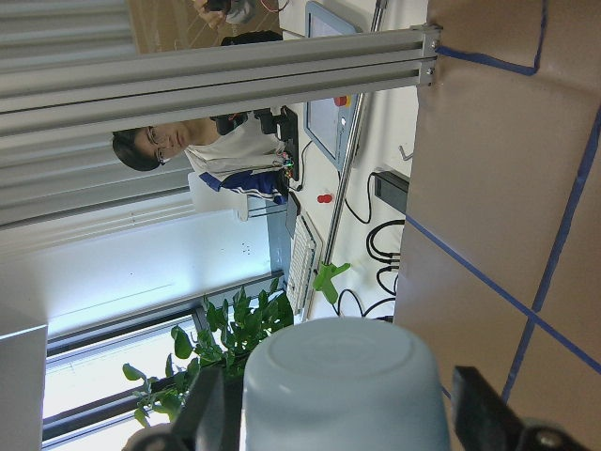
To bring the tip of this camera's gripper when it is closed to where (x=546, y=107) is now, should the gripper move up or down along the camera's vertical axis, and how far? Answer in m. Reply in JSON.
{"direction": "up", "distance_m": 0.168}

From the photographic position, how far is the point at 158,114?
0.42 meters

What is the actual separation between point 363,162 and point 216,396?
792 mm

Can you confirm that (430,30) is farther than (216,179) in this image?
No

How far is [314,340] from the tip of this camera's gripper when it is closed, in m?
0.02

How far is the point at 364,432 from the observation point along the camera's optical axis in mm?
137

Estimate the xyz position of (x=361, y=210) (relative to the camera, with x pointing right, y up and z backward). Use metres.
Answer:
(0.127, 0.032, -0.950)

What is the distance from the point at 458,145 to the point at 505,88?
0.09 metres

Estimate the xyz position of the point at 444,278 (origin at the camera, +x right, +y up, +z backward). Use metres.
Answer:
(0.199, -0.074, -0.613)

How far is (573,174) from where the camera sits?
399 millimetres

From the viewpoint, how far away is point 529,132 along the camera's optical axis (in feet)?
1.41

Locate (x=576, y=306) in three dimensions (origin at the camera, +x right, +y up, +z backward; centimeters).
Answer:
(27.0, -8.0, -42.9)

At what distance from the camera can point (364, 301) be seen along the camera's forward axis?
3.423 ft

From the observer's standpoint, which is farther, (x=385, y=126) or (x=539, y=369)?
(x=385, y=126)

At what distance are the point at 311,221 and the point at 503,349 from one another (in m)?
0.75

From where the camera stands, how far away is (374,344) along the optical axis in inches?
6.46

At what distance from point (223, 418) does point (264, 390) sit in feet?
0.05

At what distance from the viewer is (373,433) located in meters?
0.14

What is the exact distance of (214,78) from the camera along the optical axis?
0.42 metres

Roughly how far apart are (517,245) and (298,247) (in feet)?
2.91

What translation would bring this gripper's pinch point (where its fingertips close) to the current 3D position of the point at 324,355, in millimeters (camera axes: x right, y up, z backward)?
(-4, 10, -1)

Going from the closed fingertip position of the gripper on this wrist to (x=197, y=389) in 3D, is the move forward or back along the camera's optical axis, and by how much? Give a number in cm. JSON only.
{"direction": "back", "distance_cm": 2.6}

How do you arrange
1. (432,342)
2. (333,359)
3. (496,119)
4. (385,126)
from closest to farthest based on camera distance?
1. (333,359)
2. (496,119)
3. (432,342)
4. (385,126)

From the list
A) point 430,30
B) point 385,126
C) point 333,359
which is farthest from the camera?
point 385,126

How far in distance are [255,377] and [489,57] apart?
428mm

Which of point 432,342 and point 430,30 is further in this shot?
point 432,342

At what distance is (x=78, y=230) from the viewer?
3.35 meters
